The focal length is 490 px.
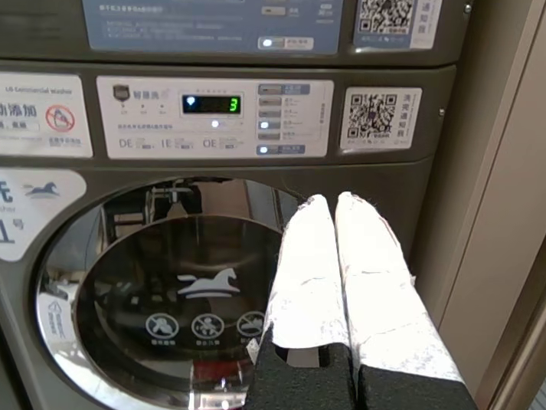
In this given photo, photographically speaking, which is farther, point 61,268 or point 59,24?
point 61,268

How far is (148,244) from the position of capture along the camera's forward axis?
0.75 m

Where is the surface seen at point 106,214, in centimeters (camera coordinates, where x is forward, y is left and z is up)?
(70.8, 23.4, -1.3)

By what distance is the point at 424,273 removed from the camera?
2.863 feet

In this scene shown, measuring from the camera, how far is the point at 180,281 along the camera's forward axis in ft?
2.62

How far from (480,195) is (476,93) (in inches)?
5.94

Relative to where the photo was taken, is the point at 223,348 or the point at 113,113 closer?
the point at 113,113

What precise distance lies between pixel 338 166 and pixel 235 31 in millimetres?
232

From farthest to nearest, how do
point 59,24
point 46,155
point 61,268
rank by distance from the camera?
point 61,268 → point 46,155 → point 59,24

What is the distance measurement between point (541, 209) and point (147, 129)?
1.955 ft

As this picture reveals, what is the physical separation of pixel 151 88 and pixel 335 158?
0.26m

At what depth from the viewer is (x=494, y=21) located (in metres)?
0.64

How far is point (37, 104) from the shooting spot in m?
0.61

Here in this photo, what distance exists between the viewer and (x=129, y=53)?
583mm

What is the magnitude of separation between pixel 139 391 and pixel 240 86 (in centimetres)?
59.9

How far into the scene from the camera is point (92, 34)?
569 mm

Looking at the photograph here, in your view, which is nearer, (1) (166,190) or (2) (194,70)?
(2) (194,70)

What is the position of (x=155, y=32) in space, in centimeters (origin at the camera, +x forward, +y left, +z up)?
(57.4, 13.2, 19.3)

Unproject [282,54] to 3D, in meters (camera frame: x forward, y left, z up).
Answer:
(0.602, -0.011, 0.179)

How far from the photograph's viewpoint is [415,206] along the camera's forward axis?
30.33 inches

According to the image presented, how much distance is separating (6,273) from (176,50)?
434mm

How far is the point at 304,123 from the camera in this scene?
0.66m

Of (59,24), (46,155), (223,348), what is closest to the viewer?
(59,24)
